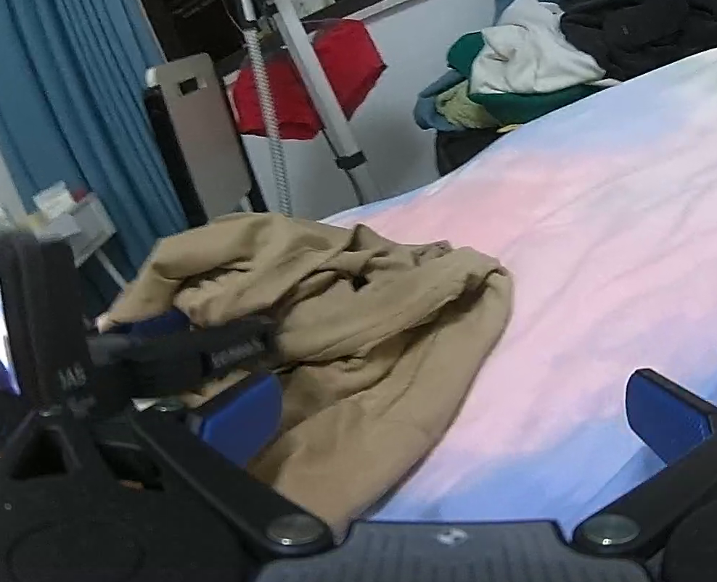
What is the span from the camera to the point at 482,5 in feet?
4.716

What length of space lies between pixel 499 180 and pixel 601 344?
0.243 m

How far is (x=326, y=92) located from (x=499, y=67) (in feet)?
1.294

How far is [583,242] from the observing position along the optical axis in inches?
14.03

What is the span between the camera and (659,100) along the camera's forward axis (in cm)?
45.5

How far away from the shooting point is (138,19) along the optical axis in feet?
5.519

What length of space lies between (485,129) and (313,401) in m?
1.094

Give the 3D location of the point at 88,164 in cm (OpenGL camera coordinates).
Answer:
(-109.5, 46.8, -192.8)

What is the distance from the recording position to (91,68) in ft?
5.705

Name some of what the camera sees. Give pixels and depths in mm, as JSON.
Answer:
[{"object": "bed", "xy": [700, 204], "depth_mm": 324}]

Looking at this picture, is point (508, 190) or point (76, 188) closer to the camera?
point (508, 190)

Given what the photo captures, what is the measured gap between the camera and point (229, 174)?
1199 millimetres

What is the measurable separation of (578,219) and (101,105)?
194.4cm

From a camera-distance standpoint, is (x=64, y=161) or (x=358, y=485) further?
(x=64, y=161)

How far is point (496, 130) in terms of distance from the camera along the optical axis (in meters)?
1.229

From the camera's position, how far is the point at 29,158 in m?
1.856

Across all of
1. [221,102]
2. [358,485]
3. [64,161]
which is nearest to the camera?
[358,485]

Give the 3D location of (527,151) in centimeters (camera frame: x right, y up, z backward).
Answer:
(16.0, 13.4, -49.0)
